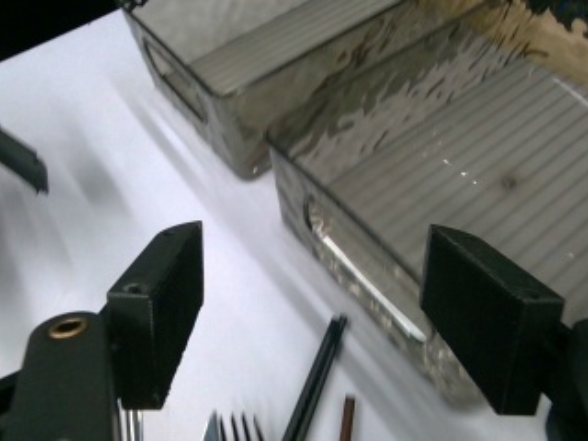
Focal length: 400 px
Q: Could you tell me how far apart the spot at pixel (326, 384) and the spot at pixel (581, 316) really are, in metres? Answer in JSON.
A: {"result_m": 0.137}
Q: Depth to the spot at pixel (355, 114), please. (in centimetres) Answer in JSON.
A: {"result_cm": 23.9}
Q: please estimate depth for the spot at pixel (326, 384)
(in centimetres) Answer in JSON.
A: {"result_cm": 20.5}
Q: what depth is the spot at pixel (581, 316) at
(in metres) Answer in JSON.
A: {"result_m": 0.214}
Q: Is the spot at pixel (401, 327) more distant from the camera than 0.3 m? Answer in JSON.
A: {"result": false}
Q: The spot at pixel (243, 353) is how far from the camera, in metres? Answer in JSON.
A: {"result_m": 0.216}
